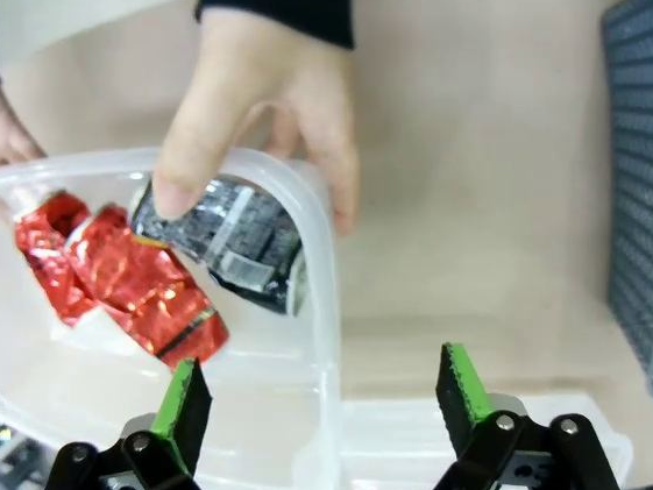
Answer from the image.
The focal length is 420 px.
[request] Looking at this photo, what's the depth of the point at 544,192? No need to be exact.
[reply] Somewhere near 33cm.
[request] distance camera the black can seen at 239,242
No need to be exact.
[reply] Somewhere near 22cm.
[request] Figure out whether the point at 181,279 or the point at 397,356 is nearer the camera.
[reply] I'd say the point at 181,279.
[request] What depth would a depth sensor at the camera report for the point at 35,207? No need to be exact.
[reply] Maybe 25cm.
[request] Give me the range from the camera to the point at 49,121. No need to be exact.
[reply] About 40cm from the camera.
